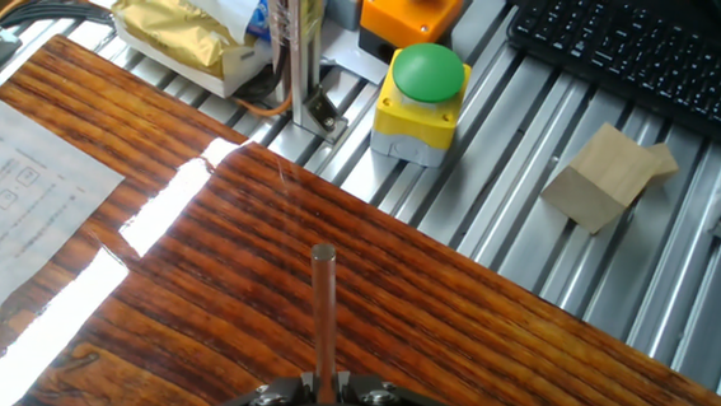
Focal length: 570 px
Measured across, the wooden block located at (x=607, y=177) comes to 0.06 m.
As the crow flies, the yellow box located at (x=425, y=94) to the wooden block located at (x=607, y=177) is 0.17 m.
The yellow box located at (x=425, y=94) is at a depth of 0.47 m.
